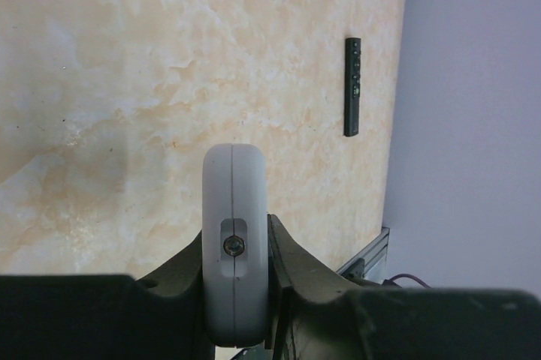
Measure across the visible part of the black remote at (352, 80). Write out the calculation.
Physical size: about 15.1 cm
Opposite edges: (351, 136), (353, 38)
Apparent size = sqrt((353 - 351)^2 + (136 - 38)^2) = 98 px
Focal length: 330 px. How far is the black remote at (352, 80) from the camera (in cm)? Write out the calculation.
Depth = focal length * physical size / apparent size = 330 * 15.1 / 98 = 50.8 cm
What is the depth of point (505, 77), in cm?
66.9
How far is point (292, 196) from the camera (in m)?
0.427
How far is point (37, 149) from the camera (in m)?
0.183
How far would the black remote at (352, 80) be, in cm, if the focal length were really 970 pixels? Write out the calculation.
Depth = focal length * physical size / apparent size = 970 * 15.1 / 98 = 149.5 cm
